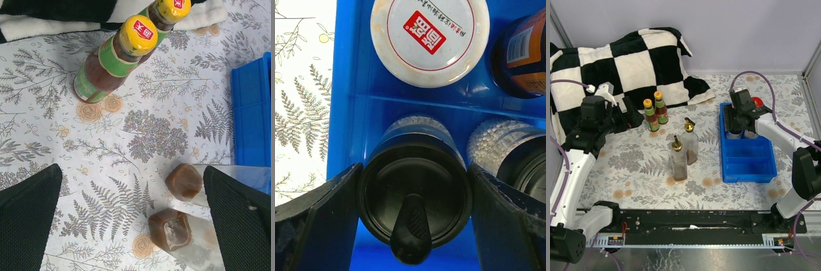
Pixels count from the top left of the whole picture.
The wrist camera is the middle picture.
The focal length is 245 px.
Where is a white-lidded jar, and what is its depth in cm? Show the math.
Pixel: (429, 34)
Opposite edges: (373, 44), (486, 44)
Size in the image = 486 - 373 = 113 px
Physical size ~ 5.8 cm
Distance = focal length * physical size / size in the image = 245 * 5.8 / 113 = 12.6 cm
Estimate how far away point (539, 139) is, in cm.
14.0
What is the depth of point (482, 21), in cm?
12.3
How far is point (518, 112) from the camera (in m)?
0.222
